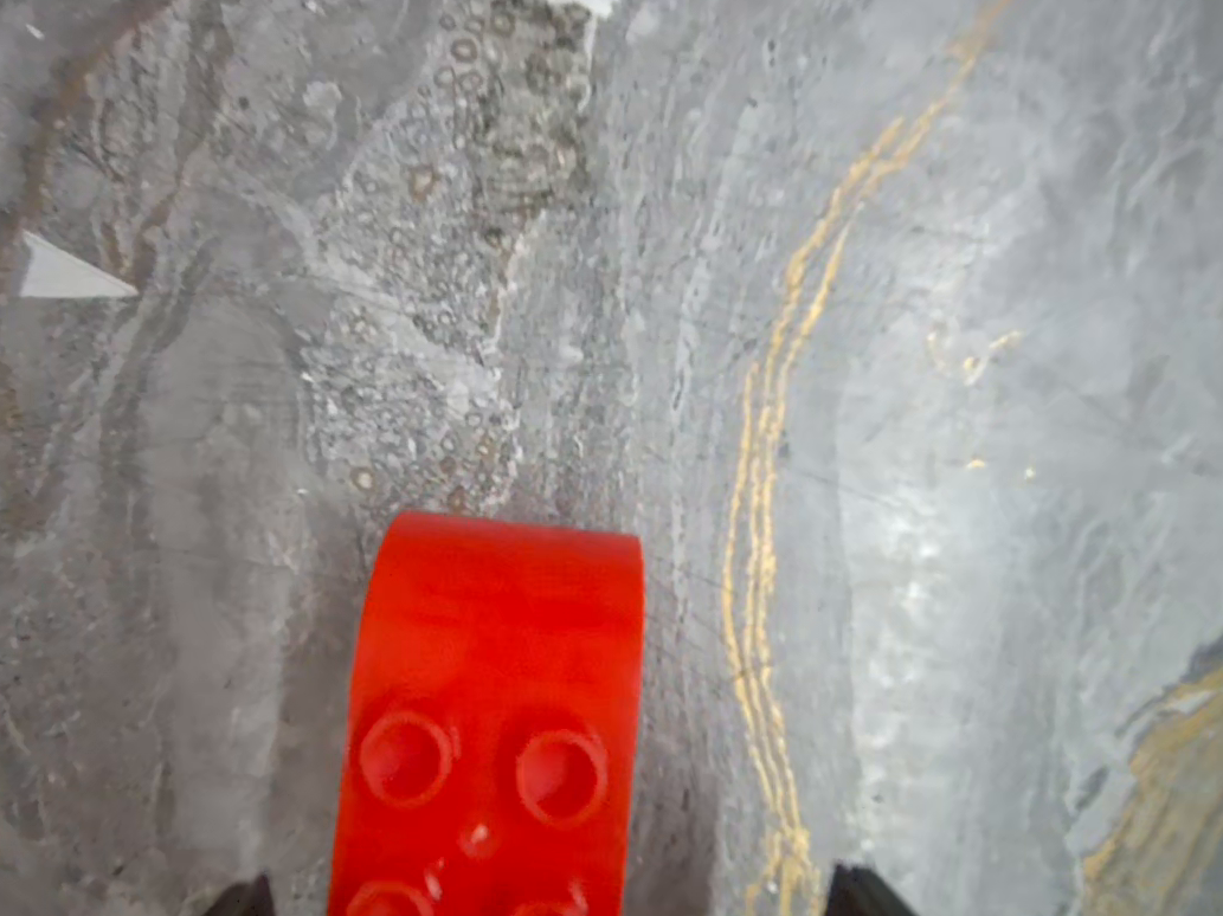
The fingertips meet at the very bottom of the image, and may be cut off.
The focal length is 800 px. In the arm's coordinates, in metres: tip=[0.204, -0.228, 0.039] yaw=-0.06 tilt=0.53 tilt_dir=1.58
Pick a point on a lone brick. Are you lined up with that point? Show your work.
Lone brick: pixel (491, 775)
Going straight down, the gripper lands at: (552, 909)
Error right in the image ≈ -0.006 m
Error up in the image ≈ 0.019 m
Image right, in the arm's axes = (cos(yaw), sin(yaw)) = (cos(-0.06), sin(-0.06)) = (0.998, -0.060)
Image up, in the arm's axes = (-sin(yaw), cos(yaw)) = (0.060, 0.998)
Move = error right × image right + error up × image up = -0.006 × (0.998, -0.060) + 0.019 × (0.060, 0.998) = (-0.005, 0.019) m
Target = tip + move = (0.204, -0.228) + (-0.005, 0.019) = (0.199, -0.209) m
Distance to move = √((-0.005)² + 0.019²) = 0.01965 m
Lined up (within 0.02 m)? 0.01965 < 0.02, so yes
